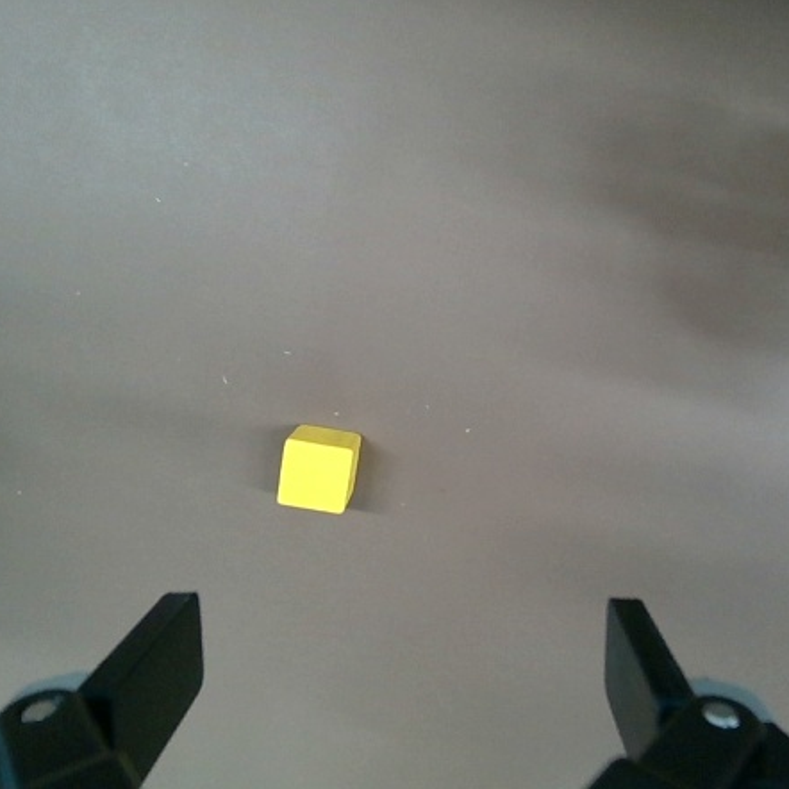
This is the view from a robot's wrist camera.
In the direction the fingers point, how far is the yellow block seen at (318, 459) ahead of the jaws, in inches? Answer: Around 13.0 inches forward.
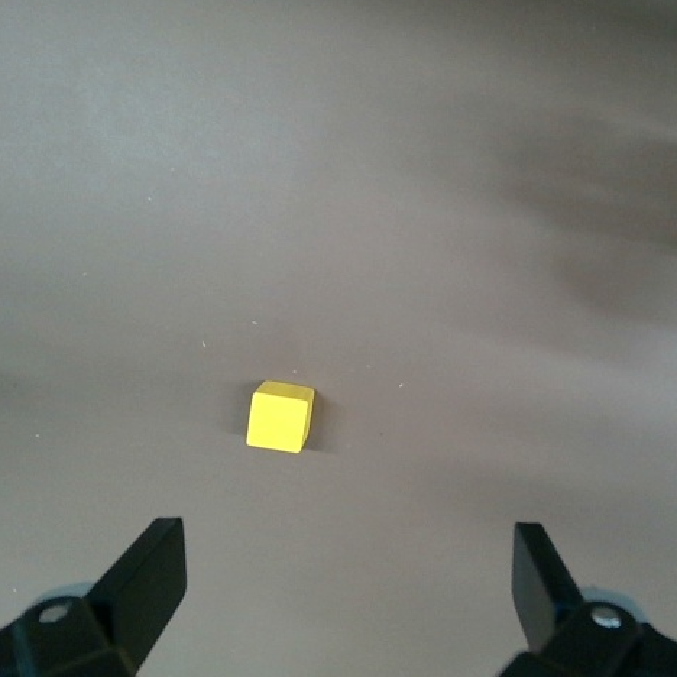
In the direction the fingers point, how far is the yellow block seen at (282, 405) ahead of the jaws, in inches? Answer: Around 12.9 inches forward.
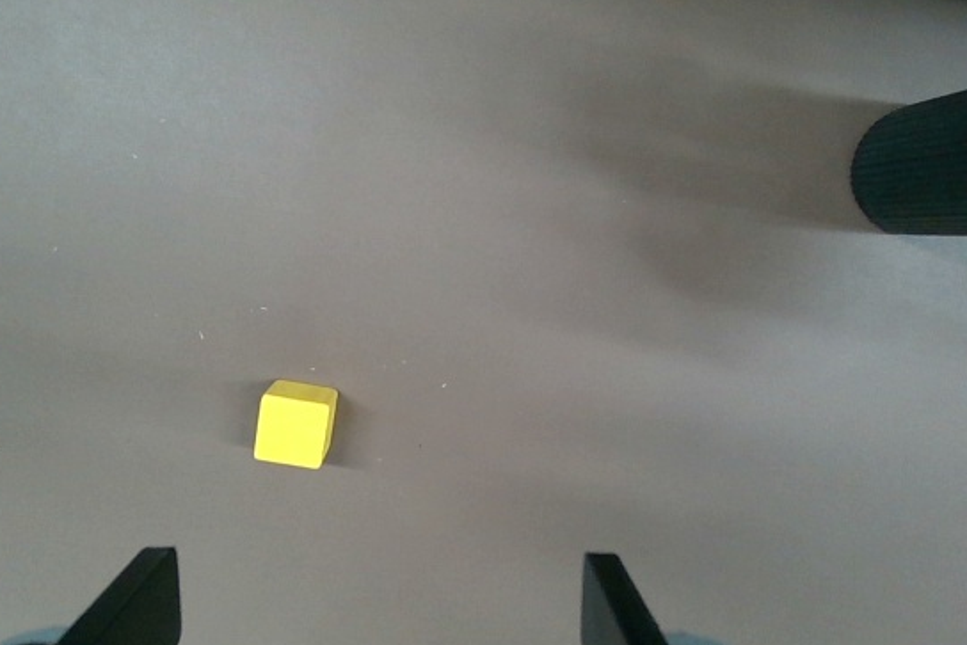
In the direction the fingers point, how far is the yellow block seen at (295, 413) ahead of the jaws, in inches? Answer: Around 12.9 inches forward.
